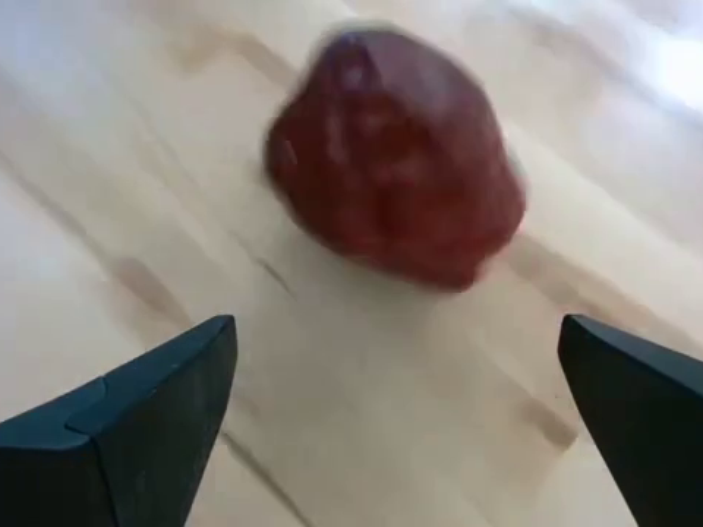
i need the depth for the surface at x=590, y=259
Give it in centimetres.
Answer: The camera is 18.8 centimetres from the surface at x=590, y=259.
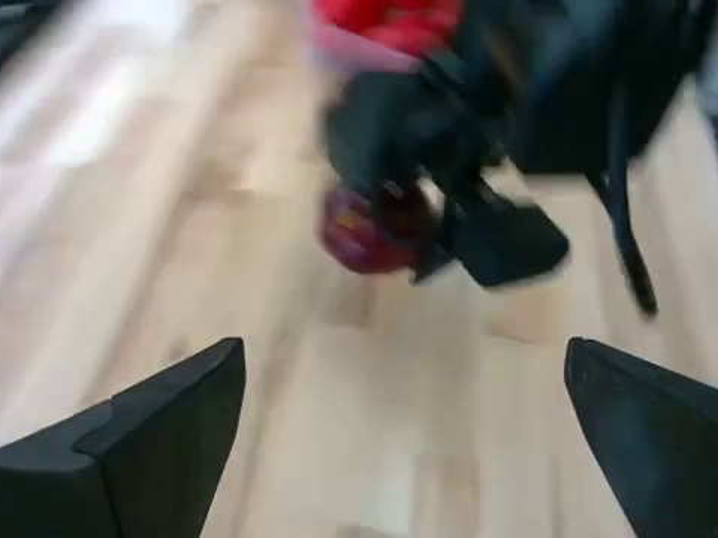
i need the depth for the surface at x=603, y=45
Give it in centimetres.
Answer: The camera is 15.9 centimetres from the surface at x=603, y=45.
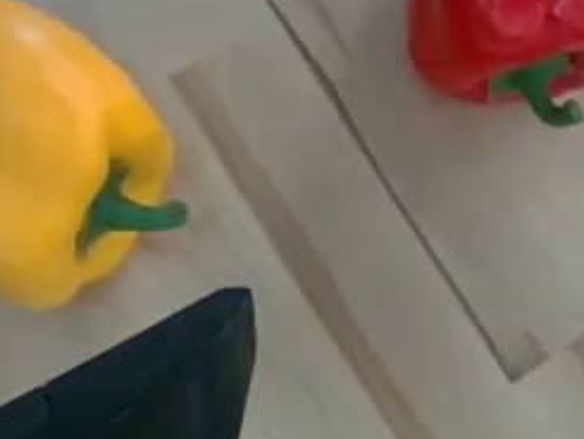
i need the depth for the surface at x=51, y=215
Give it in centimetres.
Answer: The camera is 21.3 centimetres from the surface at x=51, y=215.
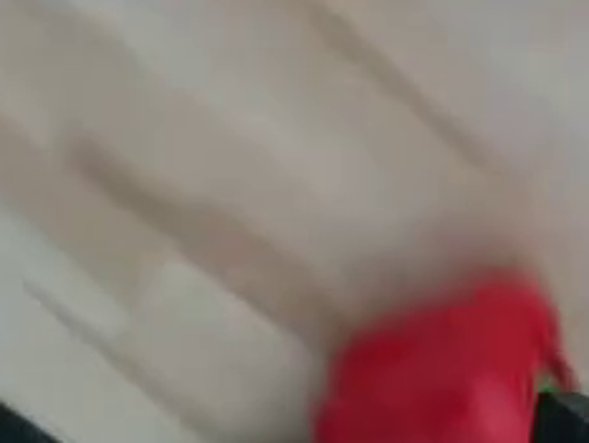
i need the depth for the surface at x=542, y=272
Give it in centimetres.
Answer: The camera is 25.9 centimetres from the surface at x=542, y=272.
